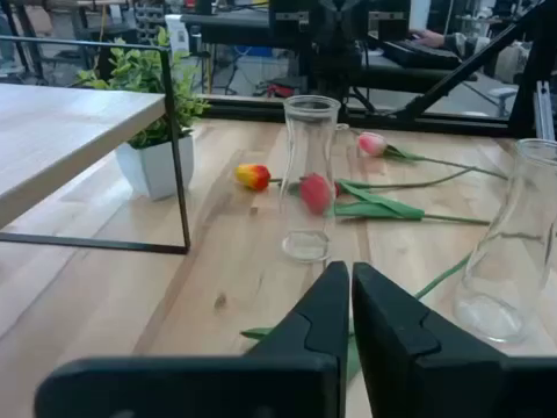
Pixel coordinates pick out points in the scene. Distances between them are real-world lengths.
point column 547, row 69–point column 475, row 163 distance: 23cm
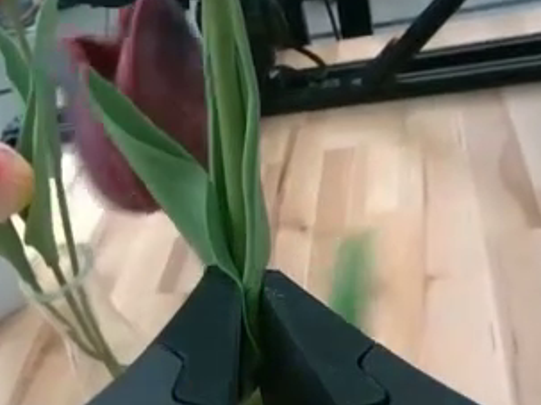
point column 445, row 241–point column 377, row 291 distance: 8cm
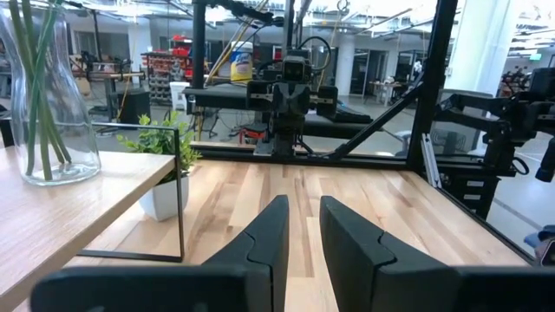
point column 85, row 81–point column 88, row 172 distance: 448cm
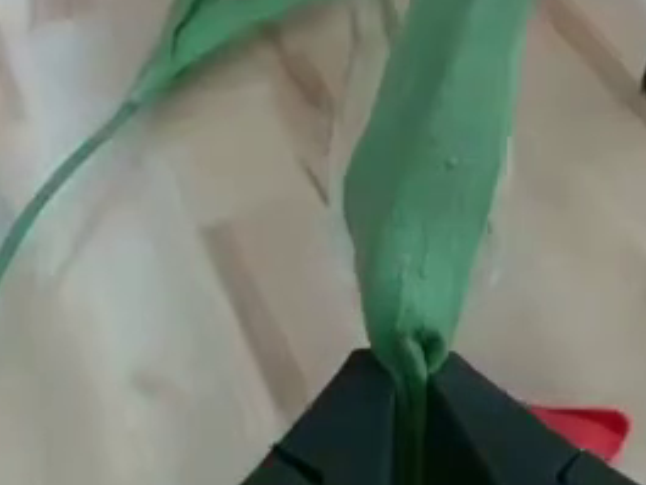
point column 15, row 132–point column 101, row 186 distance: 5cm
